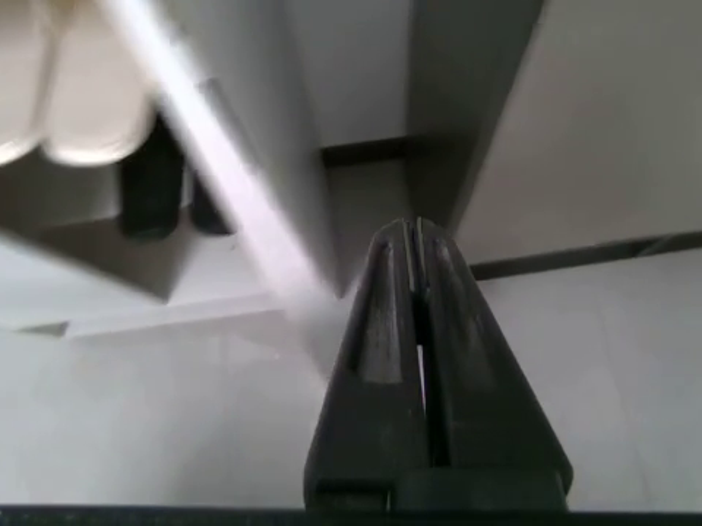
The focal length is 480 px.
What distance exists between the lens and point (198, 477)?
3.105 ft

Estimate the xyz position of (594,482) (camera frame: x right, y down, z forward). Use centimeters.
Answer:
(45.8, 41.3, 88.1)

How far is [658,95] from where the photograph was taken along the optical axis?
39.0 centimetres

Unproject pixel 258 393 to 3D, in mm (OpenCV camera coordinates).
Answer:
(-181, 258, 968)

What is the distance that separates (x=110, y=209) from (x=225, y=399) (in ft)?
1.56

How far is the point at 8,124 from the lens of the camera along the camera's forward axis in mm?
393

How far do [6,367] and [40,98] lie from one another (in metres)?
0.83

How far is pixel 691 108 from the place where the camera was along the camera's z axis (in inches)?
16.56

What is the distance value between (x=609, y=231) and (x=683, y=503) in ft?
1.77

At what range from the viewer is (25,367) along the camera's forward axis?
1.01 metres

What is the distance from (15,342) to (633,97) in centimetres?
115.4

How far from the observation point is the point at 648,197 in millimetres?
635

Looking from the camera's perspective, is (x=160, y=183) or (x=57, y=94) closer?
(x=57, y=94)

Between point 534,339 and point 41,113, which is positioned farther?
point 534,339

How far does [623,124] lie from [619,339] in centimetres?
65.1

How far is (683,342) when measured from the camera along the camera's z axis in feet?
3.06

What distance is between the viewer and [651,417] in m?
0.90

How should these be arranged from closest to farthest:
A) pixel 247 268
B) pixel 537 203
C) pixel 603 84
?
1. pixel 603 84
2. pixel 537 203
3. pixel 247 268

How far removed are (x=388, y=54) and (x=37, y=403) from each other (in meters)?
0.94

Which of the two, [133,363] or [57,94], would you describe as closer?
[57,94]

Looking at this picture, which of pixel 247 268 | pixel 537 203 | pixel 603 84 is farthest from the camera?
pixel 247 268

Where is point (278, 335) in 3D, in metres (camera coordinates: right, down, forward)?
(-0.144, 0.146, 0.991)

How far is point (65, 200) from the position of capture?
2.148 ft
